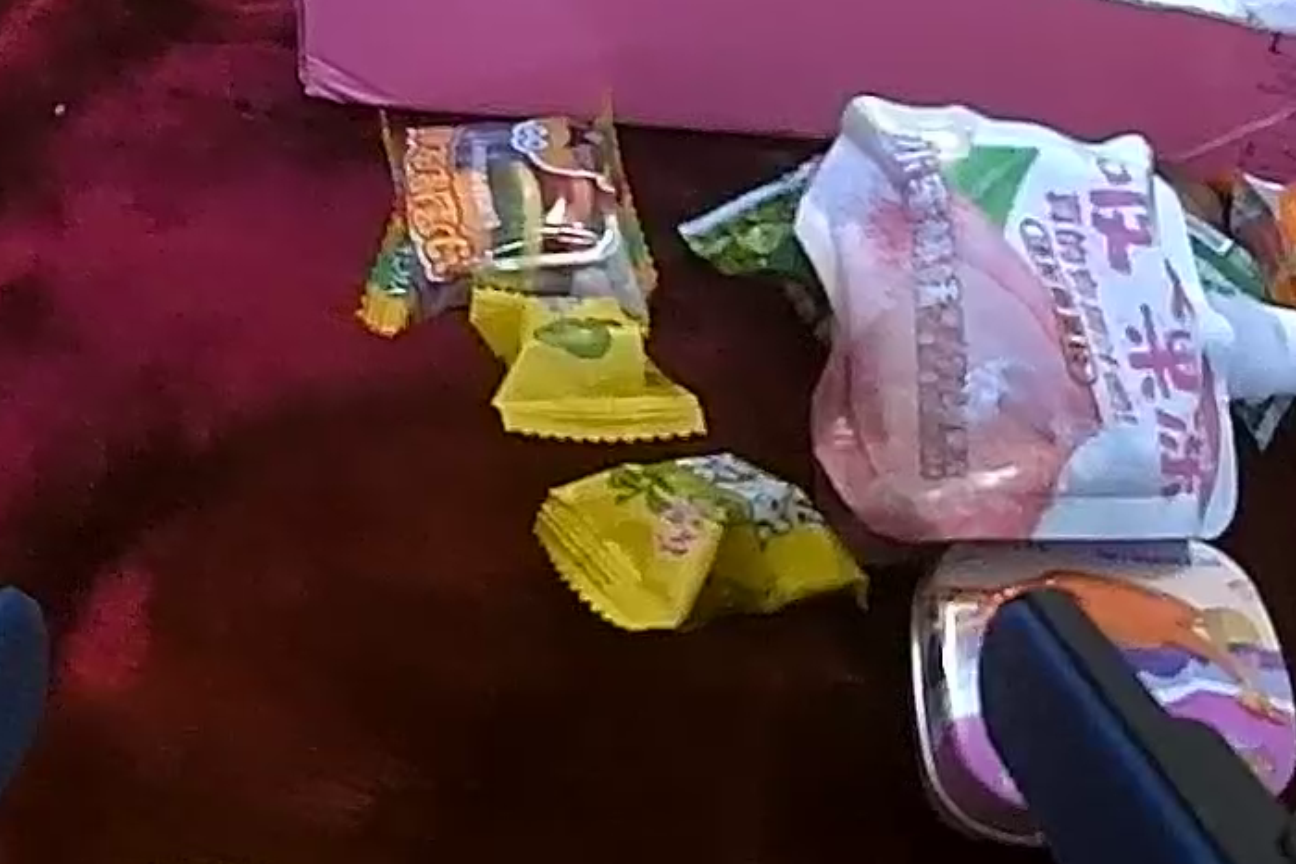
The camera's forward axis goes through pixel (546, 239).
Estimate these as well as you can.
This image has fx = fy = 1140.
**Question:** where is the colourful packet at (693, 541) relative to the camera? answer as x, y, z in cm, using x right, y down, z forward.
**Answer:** (2.5, 3.7, 14.6)

